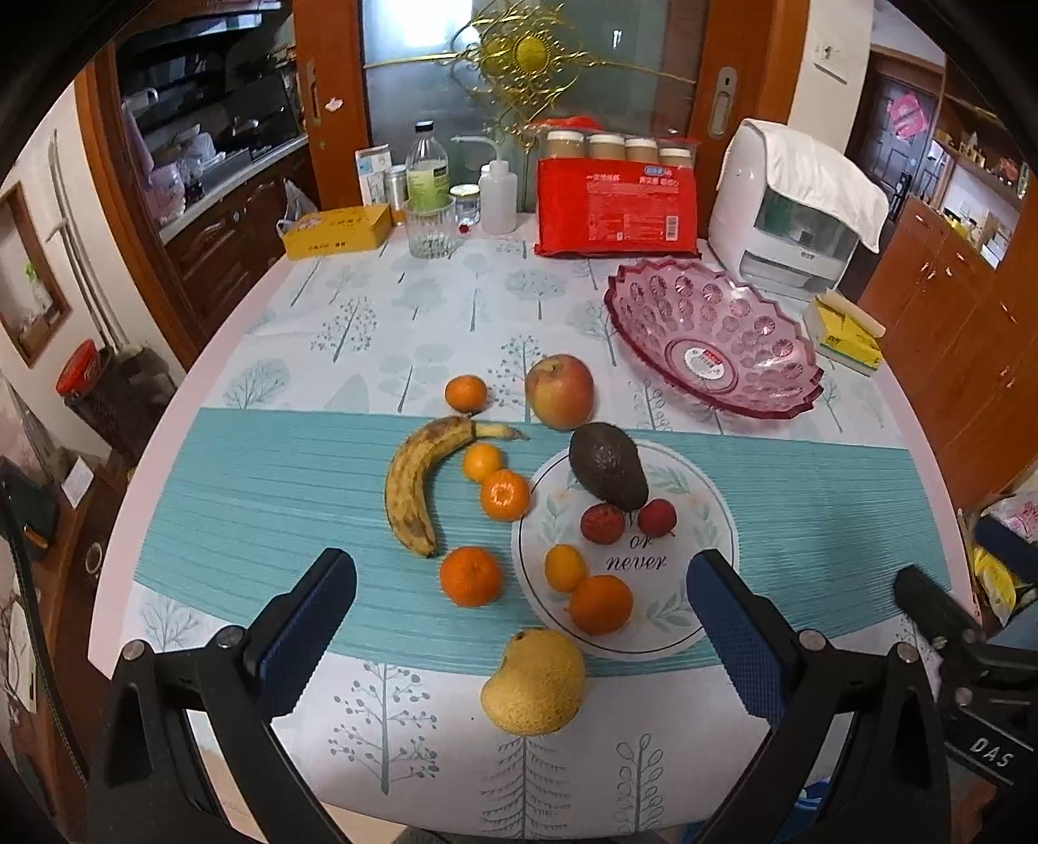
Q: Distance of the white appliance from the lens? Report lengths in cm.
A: Close to 43.9 centimetres.
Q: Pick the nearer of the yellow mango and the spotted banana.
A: The closer one is the yellow mango.
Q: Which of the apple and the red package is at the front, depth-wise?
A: The apple is closer to the camera.
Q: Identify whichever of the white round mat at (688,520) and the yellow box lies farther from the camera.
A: Farther: the yellow box
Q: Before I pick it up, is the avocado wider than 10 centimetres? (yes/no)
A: no
